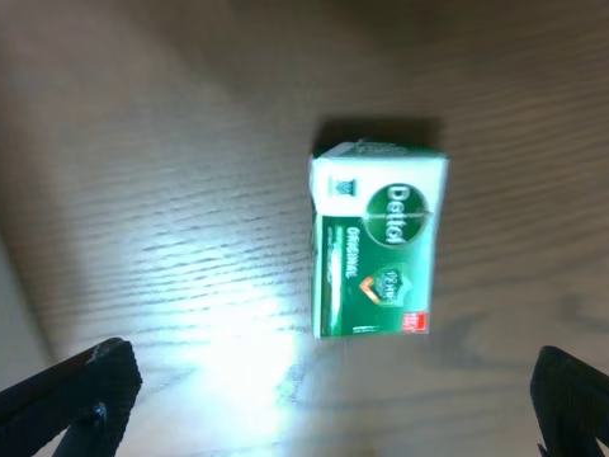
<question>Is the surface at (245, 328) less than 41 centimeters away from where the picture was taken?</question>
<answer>Yes</answer>
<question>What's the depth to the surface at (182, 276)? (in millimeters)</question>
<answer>205 millimeters</answer>
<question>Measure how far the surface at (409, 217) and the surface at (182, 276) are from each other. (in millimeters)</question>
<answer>113 millimeters</answer>
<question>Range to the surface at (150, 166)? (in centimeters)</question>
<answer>18.7 centimeters</answer>
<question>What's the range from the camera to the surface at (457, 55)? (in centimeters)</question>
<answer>18.0 centimeters</answer>
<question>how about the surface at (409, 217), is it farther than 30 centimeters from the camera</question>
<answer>No</answer>
